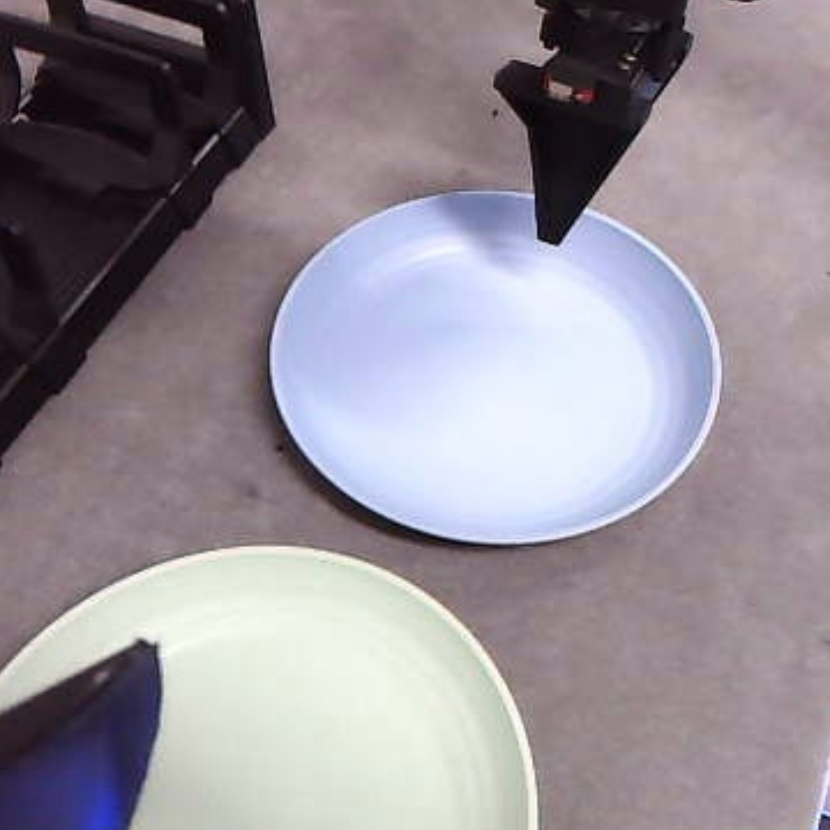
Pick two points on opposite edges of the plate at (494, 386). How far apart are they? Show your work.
True span ≈ 19.9 cm
Edge pixels: (280, 315), (711, 423)
Span in pixels = sqrt((711 - 280)^2 + (423 - 315)^2) = 444 px
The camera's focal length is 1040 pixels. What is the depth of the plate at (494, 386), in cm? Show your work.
Depth = focal length * true span / span in pixels = 1040 * 19.9 / 444 = 46.6 cm
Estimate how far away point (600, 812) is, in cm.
37.8
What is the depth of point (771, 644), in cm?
41.8
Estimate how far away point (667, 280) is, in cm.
49.6
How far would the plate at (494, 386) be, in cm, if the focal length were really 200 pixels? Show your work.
Depth = focal length * true span / span in pixels = 200 * 19.9 / 444 = 9.0 cm
